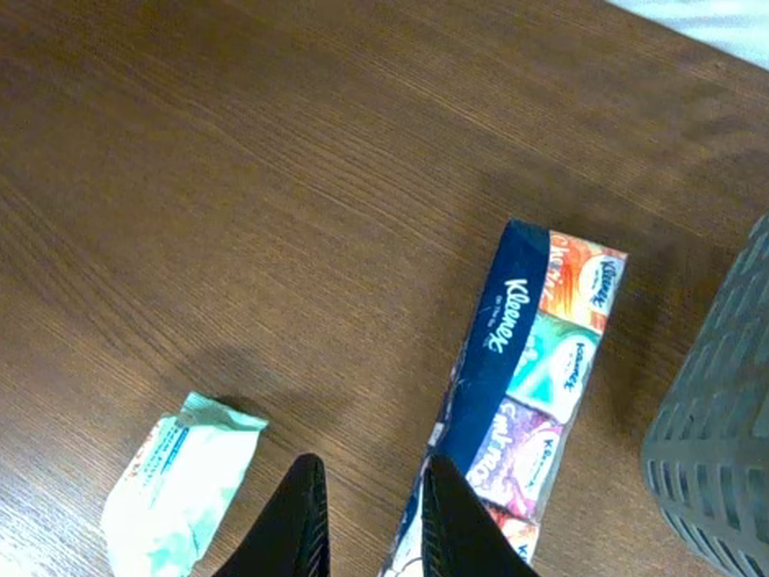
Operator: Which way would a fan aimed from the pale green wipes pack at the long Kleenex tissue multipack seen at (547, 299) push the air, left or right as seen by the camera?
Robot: right
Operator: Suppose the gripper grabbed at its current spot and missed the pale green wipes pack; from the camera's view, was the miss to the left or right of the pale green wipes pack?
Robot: right
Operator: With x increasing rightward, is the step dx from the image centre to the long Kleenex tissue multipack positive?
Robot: yes
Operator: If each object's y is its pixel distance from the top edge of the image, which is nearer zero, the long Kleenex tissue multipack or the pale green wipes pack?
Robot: the long Kleenex tissue multipack
